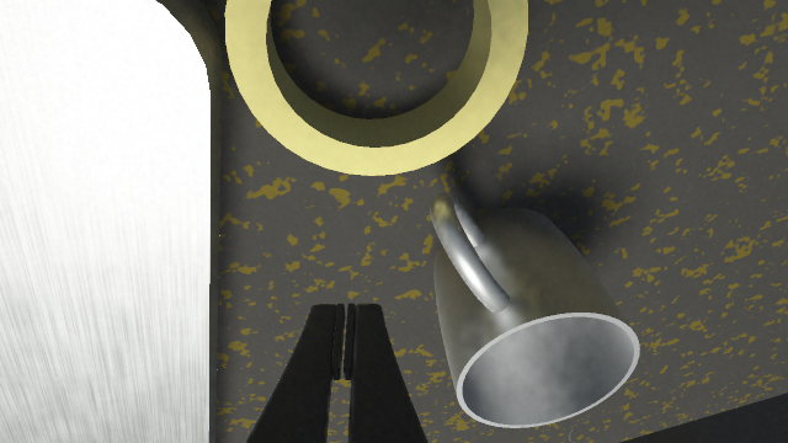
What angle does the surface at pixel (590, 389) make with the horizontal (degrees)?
about 90 degrees
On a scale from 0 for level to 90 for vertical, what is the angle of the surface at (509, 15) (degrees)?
about 0 degrees
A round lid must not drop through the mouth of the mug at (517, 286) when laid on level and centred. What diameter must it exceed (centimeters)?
about 7 cm
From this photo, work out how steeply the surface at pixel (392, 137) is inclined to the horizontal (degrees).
about 90 degrees
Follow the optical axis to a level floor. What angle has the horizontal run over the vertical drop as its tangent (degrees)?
about 39 degrees
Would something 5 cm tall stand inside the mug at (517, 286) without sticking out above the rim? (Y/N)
Y
